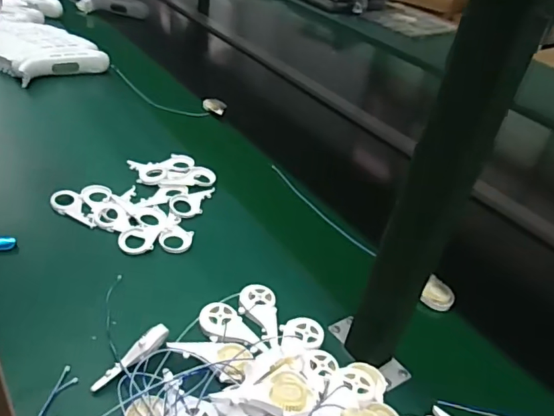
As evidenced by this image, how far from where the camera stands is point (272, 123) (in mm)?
2245

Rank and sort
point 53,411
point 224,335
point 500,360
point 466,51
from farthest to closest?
1. point 500,360
2. point 224,335
3. point 53,411
4. point 466,51

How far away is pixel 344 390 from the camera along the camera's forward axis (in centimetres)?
48.9

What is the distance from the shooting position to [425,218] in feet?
1.516

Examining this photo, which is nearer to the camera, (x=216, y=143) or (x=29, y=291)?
(x=29, y=291)

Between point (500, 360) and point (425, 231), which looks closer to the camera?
point (425, 231)

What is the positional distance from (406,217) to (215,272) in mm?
290

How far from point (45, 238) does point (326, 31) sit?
4.921 feet

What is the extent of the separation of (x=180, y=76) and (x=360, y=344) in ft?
7.005

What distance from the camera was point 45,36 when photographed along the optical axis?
1.157 meters

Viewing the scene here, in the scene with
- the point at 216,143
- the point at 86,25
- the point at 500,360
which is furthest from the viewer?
the point at 86,25

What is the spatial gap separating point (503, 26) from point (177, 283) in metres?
0.455

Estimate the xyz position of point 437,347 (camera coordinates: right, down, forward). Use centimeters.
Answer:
(21.1, 18.6, 66.9)

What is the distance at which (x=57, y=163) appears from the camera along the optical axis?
0.810m

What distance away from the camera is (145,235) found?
26.91 inches

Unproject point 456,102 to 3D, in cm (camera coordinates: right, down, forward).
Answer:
(13.9, -8.2, 40.1)

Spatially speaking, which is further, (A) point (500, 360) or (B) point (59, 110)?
(B) point (59, 110)

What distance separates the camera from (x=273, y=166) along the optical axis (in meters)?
0.905

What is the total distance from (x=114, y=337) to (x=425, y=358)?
1.329ft

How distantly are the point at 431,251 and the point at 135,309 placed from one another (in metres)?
0.344

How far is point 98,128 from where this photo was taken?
0.929m

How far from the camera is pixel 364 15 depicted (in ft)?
5.949

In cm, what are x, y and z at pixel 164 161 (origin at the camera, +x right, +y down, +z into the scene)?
(-19.8, -8.2, 85.2)
